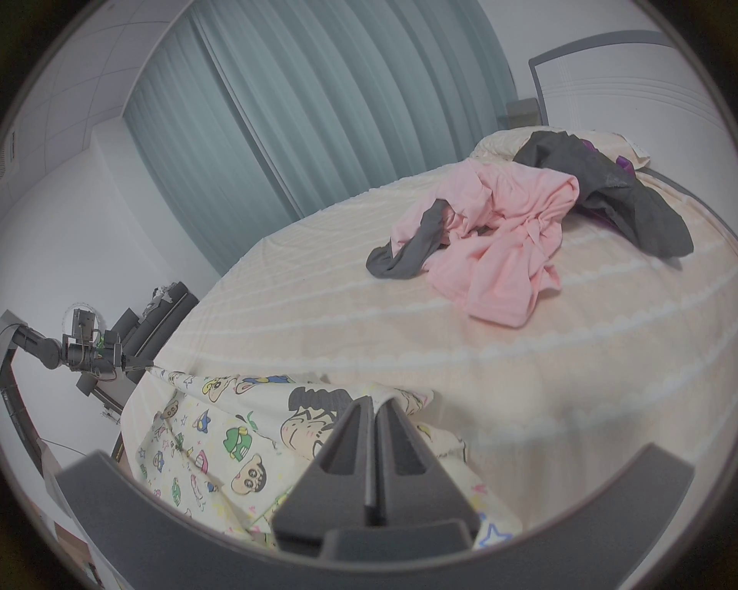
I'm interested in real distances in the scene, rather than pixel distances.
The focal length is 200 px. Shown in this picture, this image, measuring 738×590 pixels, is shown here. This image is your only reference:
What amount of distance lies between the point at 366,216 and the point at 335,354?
1.707ft

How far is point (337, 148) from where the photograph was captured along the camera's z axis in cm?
114.0

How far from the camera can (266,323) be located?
0.38 meters

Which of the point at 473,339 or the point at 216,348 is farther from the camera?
the point at 216,348

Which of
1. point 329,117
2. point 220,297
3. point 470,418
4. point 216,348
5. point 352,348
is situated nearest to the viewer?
point 470,418

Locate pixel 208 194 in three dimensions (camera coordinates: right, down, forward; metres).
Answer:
(-1.515, -0.956, 1.454)

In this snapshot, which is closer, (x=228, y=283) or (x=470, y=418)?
(x=470, y=418)

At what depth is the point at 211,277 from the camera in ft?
6.92

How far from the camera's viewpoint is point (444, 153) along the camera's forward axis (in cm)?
106.0

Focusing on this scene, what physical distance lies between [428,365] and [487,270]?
0.12m

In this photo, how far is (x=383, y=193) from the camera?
2.672 feet

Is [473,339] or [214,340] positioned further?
[214,340]

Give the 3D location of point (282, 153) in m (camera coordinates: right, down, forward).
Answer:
(-0.622, -1.034, 1.194)

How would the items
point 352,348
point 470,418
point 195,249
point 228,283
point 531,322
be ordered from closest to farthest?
point 470,418, point 531,322, point 352,348, point 228,283, point 195,249

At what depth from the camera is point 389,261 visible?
33.4 centimetres

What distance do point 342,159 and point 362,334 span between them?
53.34 inches

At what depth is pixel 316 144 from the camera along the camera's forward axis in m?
1.14

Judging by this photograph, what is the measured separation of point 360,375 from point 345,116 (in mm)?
1457

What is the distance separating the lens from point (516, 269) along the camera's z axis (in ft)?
0.58

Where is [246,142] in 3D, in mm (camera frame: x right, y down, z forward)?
(-927, -1168, 1141)

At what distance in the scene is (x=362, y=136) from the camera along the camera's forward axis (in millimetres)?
1071

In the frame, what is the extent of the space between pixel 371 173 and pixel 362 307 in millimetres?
1253

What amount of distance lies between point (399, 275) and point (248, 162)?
1.71m
